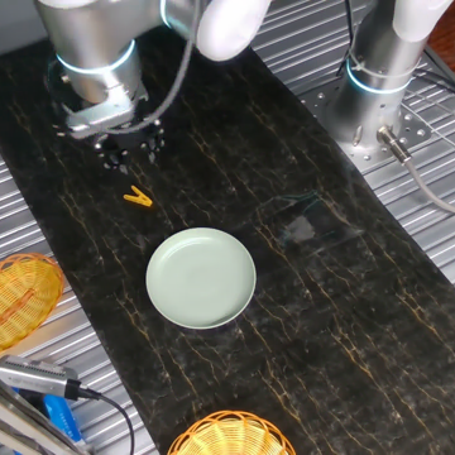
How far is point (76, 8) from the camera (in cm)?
61.6
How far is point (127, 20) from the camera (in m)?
0.669
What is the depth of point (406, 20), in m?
0.918
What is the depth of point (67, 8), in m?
0.615
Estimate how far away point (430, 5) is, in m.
0.902
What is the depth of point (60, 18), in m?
0.630
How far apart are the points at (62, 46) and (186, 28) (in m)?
0.148
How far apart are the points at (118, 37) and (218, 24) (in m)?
0.129
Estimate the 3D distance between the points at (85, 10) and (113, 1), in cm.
3.3
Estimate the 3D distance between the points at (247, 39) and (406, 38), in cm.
39.9
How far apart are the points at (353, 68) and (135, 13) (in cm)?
53.5
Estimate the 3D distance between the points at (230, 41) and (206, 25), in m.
0.035
